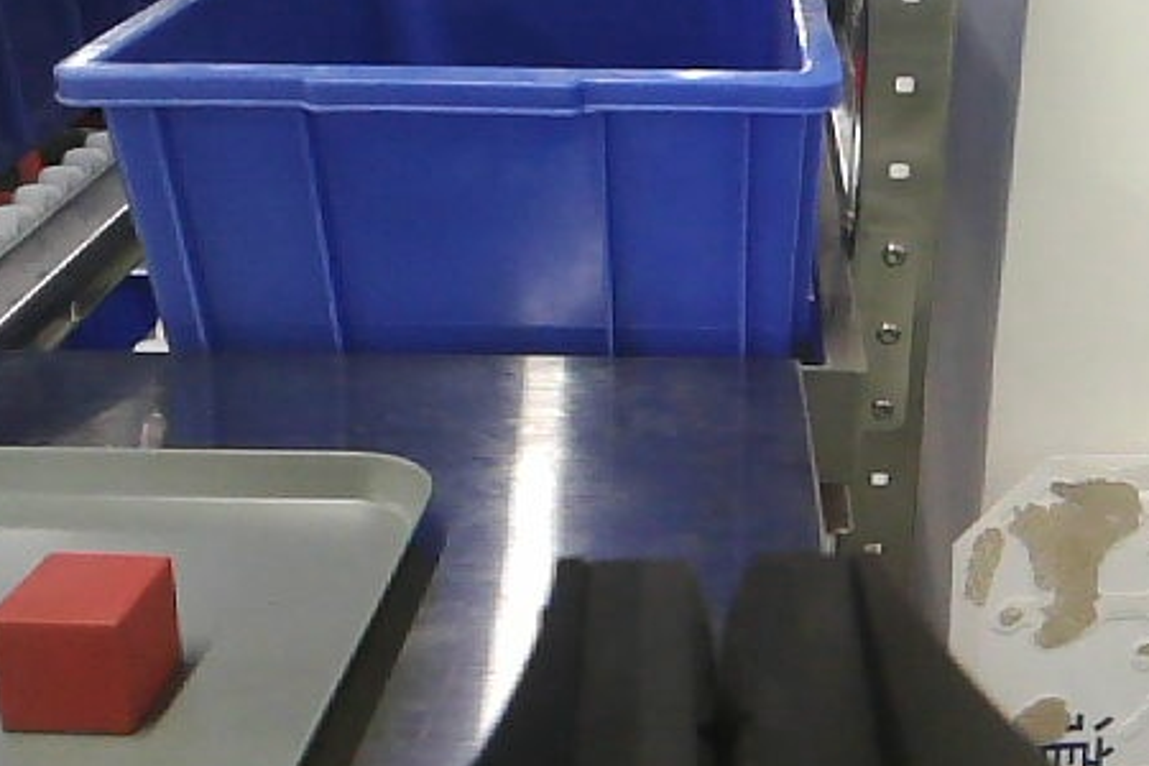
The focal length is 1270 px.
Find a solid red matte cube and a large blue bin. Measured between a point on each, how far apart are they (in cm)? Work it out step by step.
Solid red matte cube: at (85, 634), depth: about 32.7 cm
Large blue bin: at (443, 123), depth: about 57.0 cm
Offset across the image: about 16.9 cm
Depth offset = 57.0 - 32.7 = 24.3 cm
Straight-line distance = sqrt(offset across the image^2 + depth offset^2) = sqrt(16.9^2 + 24.3^2) = 29.6 cm
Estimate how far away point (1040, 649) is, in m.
0.882
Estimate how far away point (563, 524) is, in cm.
46.0
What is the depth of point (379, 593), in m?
0.385
